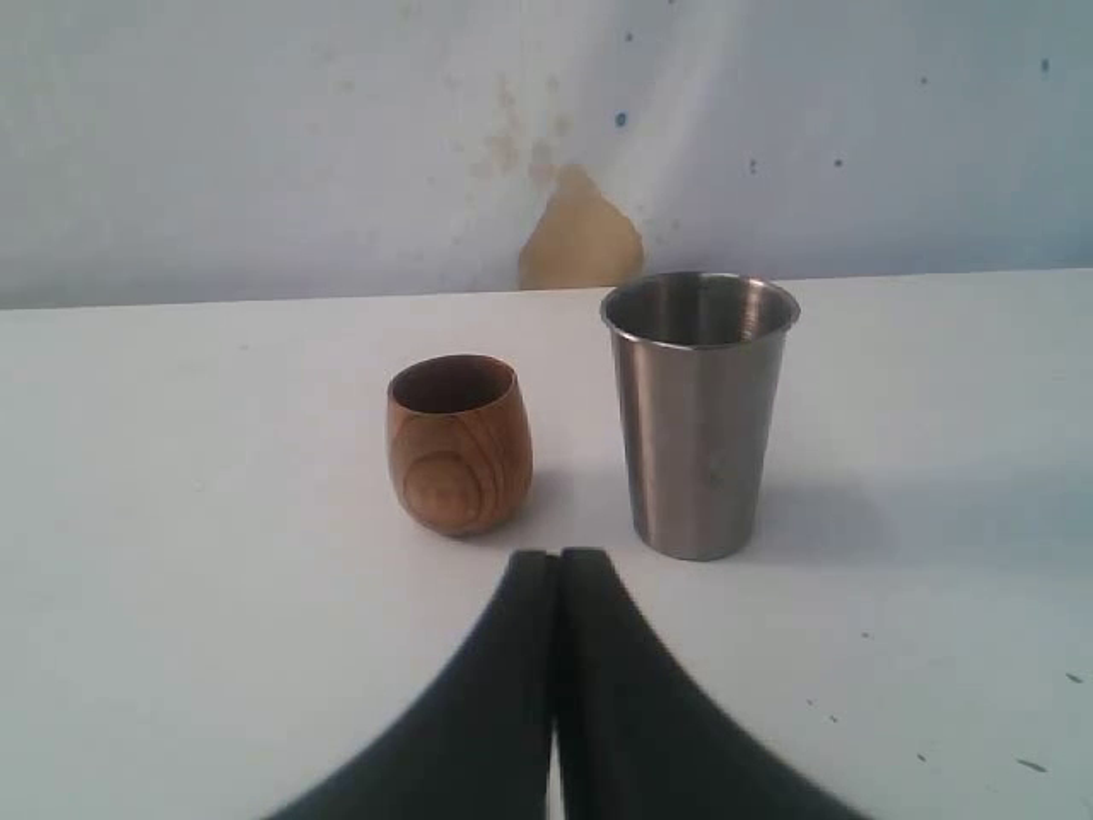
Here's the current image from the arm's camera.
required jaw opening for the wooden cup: 67 mm
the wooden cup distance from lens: 378 mm
